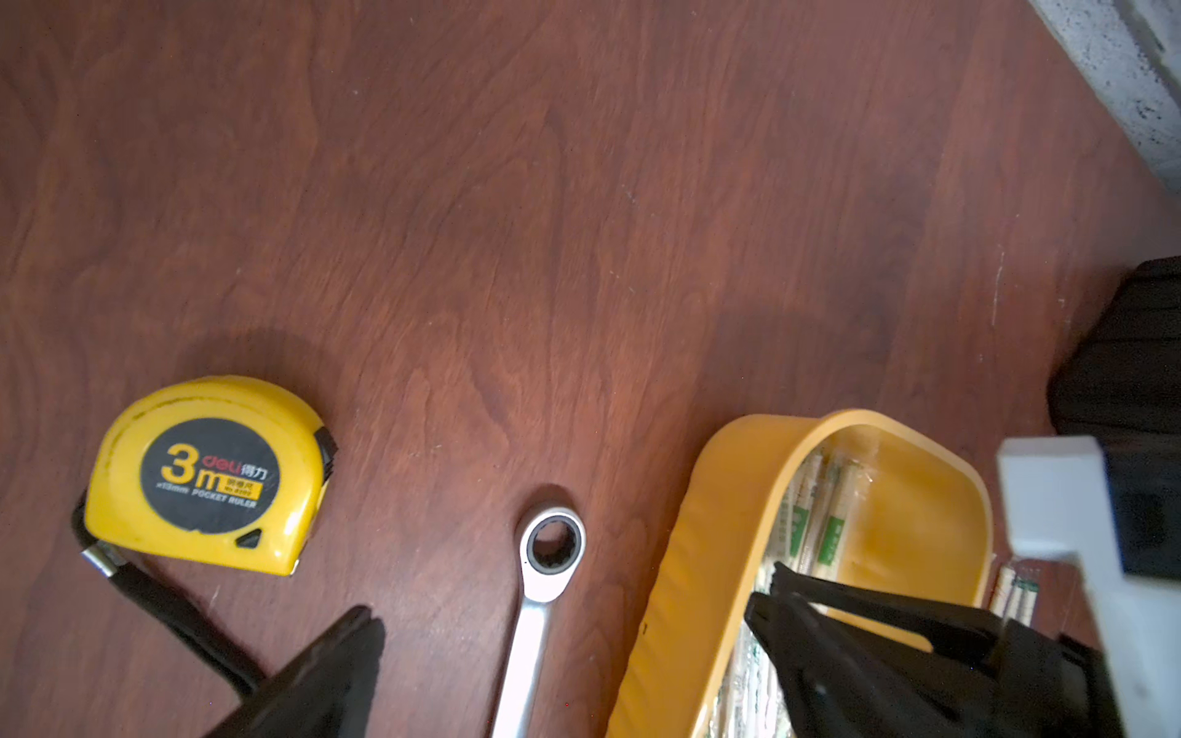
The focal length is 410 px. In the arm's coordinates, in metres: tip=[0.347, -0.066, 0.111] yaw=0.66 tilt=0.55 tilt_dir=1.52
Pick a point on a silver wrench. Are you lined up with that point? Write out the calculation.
Silver wrench: pixel (542, 574)
Where the gripper would land: (503, 480)
Gap right in the image ≈ 0.016 m
Gap up in the image ≈ -0.039 m
Image right, in the arm's axes = (cos(yaw), sin(yaw)) = (cos(0.66), sin(0.66)) = (0.790, 0.613)
Image up, in the arm's axes = (-sin(yaw), cos(yaw)) = (-0.613, 0.790)
Move = gap right × image right + gap up × image up = 0.016 × (0.790, 0.613) + (-0.039) × (-0.613, 0.790) = (0.037, -0.021) m
Goal = tip + move = (0.347, -0.066) + (0.037, -0.021) = (0.384, -0.087) m
Length of the move = √(0.037² + (-0.021)²) = 0.043 m
Lined up (within 0.02 m)? 0.043 ≥ 0.02, so no
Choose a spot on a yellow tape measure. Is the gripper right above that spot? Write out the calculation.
Yellow tape measure: pixel (203, 473)
Where the gripper would land: (503, 480)
Gap right in the image ≈ -0.095 m
Gap up in the image ≈ 0.021 m
Image right, in the arm's axes = (cos(yaw), sin(yaw)) = (cos(0.66), sin(0.66)) = (0.790, 0.613)
Image up, in the arm's axes = (-sin(yaw), cos(yaw)) = (-0.613, 0.790)
Move = gap right × image right + gap up × image up = -0.095 × (0.790, 0.613) + 0.021 × (-0.613, 0.790) = (-0.088, -0.042) m
Goal = tip + move = (0.347, -0.066) + (-0.088, -0.042) = (0.259, -0.108) m
Length of the move = √((-0.088)² + (-0.042)²) = 0.098 m
Lined up (within 0.02 m)? 0.098 ≥ 0.02, so no
